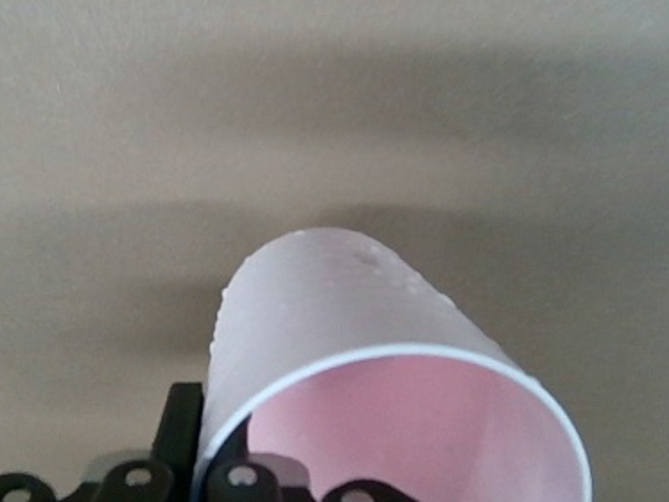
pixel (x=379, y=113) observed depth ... 23.7 centimeters.
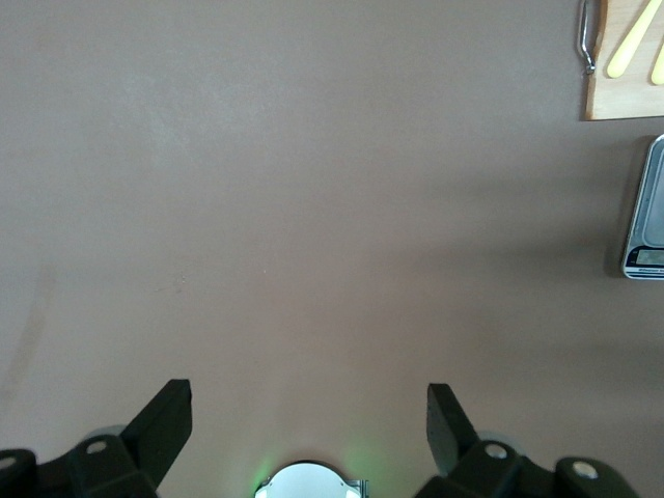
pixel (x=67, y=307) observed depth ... 63.8 centimeters.
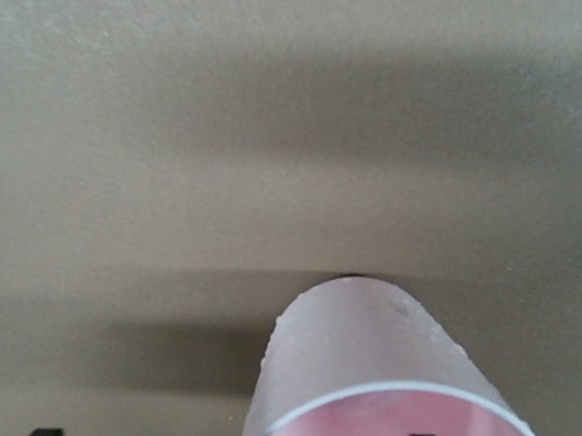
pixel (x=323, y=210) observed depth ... 19.7 centimeters.
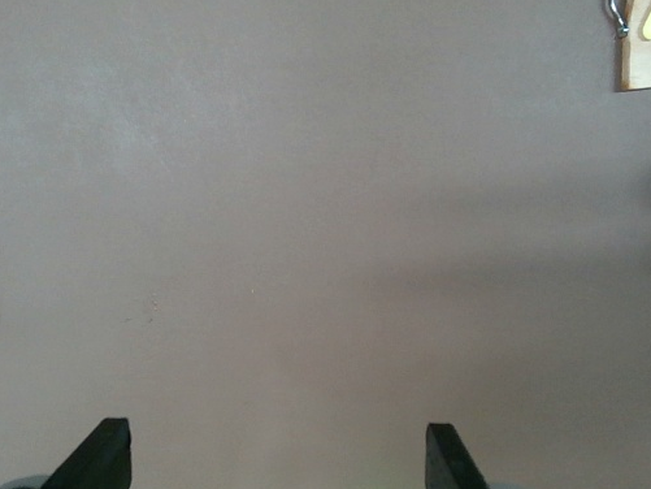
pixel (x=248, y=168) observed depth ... 60.7 centimeters.
